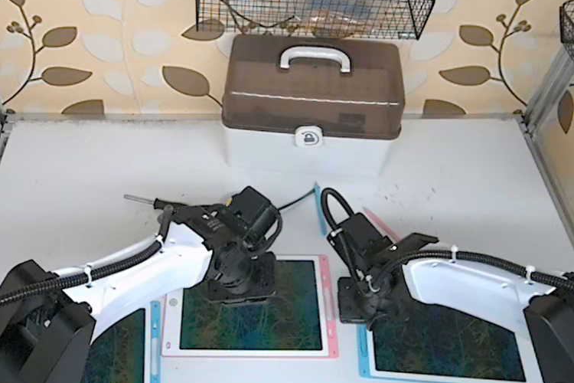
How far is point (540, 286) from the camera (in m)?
0.523
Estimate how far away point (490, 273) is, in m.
0.574
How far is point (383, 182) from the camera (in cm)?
111.9
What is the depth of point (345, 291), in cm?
86.2
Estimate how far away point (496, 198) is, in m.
1.102
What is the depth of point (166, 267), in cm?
57.3
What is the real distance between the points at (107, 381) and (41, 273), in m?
0.438
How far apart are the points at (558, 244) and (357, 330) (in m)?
0.424
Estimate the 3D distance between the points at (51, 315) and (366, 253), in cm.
42.3
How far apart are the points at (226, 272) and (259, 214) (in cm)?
9.1
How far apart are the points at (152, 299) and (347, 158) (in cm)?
60.3
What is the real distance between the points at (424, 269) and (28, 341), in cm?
42.6
